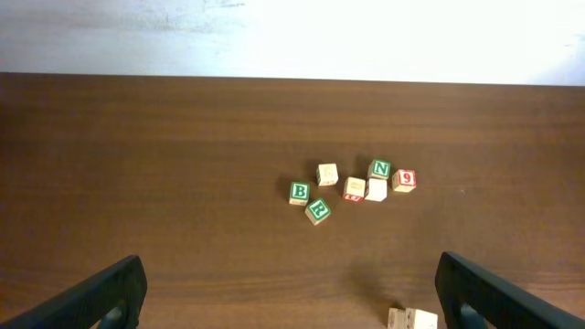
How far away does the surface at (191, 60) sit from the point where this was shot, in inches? I'd estimate 22.2 in.
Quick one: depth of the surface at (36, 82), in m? The camera is 0.570 m from the surface at (36, 82).
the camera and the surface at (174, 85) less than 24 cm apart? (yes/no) no
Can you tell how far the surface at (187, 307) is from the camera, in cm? It's about 43.9 cm away.
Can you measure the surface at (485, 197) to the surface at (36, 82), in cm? 88.9 cm
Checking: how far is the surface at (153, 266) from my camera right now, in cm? It's about 45.8 cm away.
